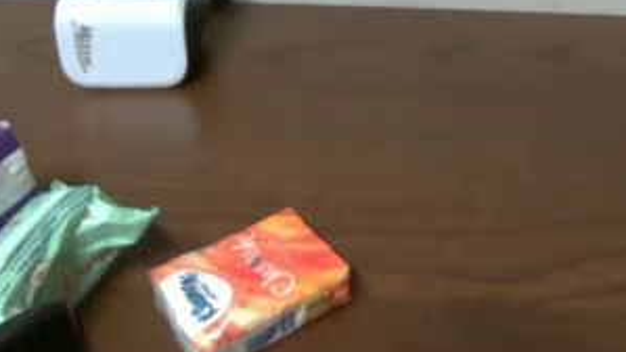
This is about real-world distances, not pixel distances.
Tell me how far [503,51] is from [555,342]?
0.291 metres

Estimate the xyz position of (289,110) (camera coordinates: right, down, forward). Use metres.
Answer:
(-0.014, -0.045, 0.468)

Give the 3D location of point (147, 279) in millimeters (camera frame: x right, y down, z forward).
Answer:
(-77, 49, 347)

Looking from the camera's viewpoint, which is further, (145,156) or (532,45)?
(532,45)

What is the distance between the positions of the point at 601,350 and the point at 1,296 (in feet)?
0.800

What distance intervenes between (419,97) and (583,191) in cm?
14.1

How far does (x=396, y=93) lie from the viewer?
476mm

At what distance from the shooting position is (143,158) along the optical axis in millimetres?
432

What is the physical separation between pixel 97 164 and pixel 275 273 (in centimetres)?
17.4

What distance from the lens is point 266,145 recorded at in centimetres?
43.4

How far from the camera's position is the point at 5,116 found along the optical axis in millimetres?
481

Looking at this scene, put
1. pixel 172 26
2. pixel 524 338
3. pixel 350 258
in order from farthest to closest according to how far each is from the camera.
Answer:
pixel 172 26
pixel 350 258
pixel 524 338

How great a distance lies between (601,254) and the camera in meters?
0.334

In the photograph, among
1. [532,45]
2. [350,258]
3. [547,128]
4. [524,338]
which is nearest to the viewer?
[524,338]

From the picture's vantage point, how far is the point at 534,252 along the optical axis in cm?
33.9

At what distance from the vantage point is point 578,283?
12.58 inches

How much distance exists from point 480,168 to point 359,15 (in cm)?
24.2

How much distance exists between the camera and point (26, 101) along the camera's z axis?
1.626 ft

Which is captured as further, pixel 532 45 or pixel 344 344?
pixel 532 45

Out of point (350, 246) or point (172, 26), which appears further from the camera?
point (172, 26)

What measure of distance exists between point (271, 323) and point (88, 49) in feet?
0.912

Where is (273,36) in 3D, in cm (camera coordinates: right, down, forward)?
(-3.1, -11.5, 56.4)

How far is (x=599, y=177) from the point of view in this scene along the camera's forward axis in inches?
15.14
